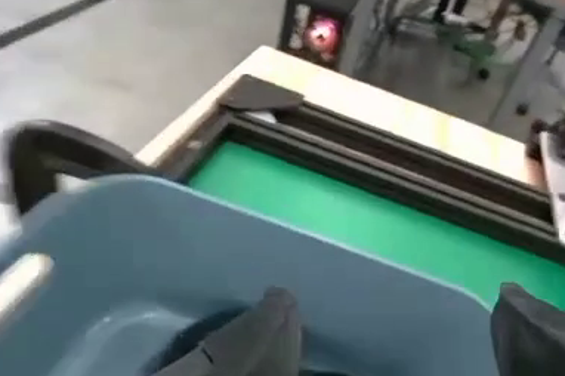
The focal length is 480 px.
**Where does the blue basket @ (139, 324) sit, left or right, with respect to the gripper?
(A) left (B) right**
A

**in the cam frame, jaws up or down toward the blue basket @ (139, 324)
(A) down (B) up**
A

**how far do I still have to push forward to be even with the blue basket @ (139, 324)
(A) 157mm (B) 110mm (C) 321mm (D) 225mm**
B

